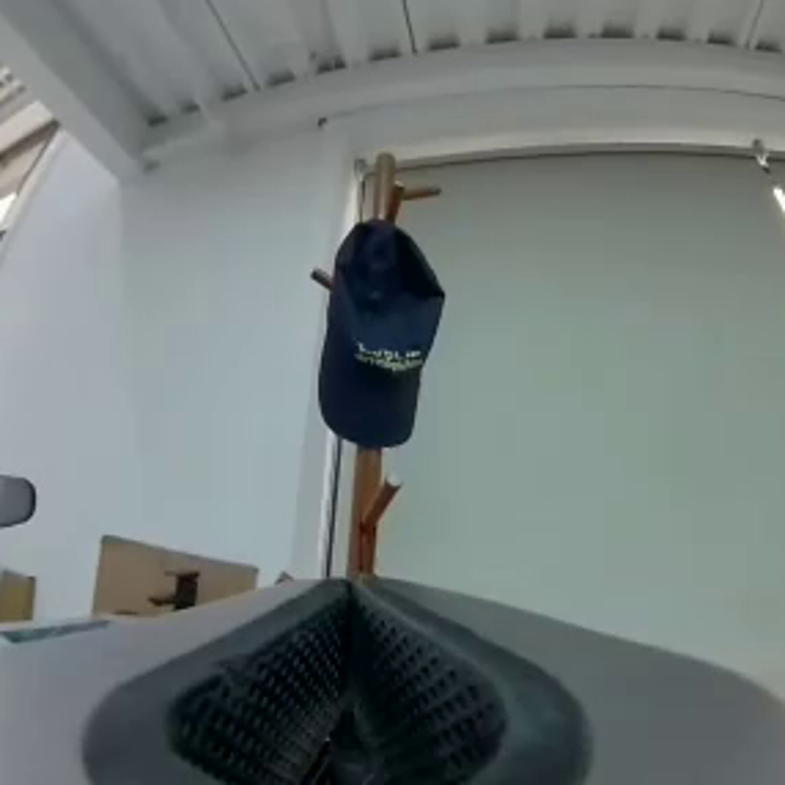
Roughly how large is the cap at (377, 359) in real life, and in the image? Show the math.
Actual size ≈ 28.6 cm
Edge pixels: (365, 446), (396, 228)
Size in pixels = √((396 − 365)² + (446 − 228)²) = 220 px
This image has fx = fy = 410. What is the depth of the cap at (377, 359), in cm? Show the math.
Distance = focal length × actual size / size in pixels = 410 × 28.6 / 220 = 53.3 cm
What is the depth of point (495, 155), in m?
1.604
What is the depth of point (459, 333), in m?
1.409
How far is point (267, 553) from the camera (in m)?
1.106
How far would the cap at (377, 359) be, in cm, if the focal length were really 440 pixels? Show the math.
Distance = focal length × actual size / size in pixels = 440 × 28.6 / 220 = 57.2 cm
